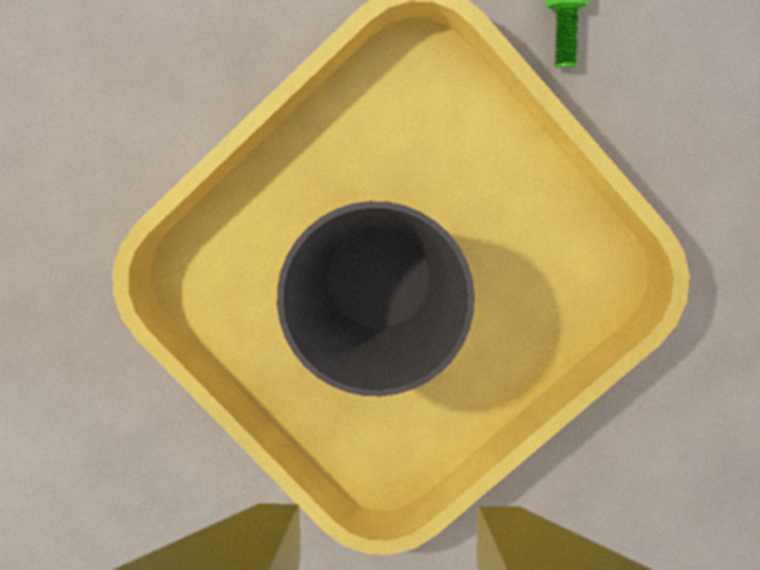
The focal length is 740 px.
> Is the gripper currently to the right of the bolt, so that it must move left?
nope
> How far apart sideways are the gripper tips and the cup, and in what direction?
left 0.008 meters
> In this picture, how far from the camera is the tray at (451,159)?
0.397 meters
